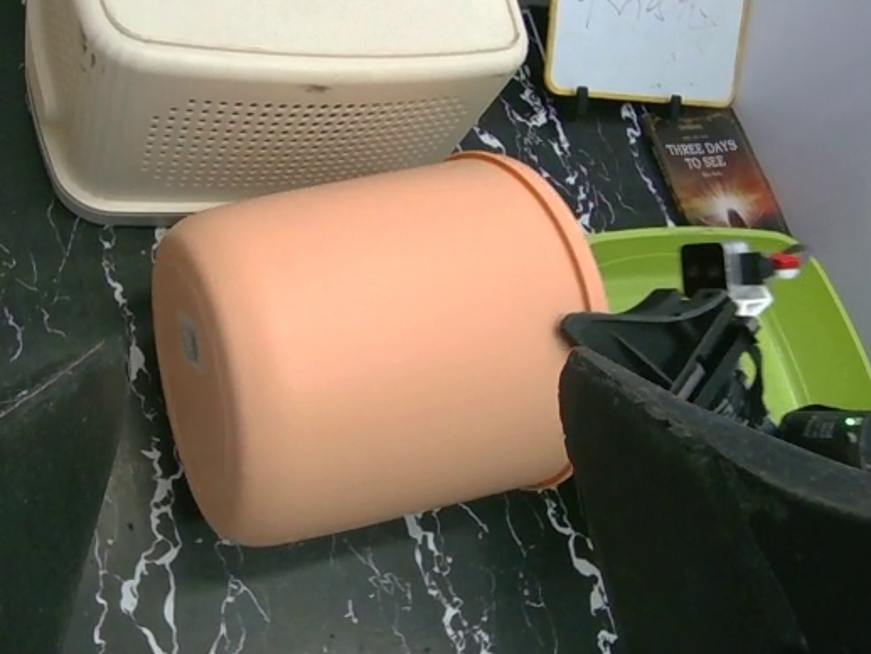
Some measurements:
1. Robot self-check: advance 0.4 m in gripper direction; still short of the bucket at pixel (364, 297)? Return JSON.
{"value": false}
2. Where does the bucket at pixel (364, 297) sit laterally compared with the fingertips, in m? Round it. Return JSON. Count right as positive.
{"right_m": 0.01}
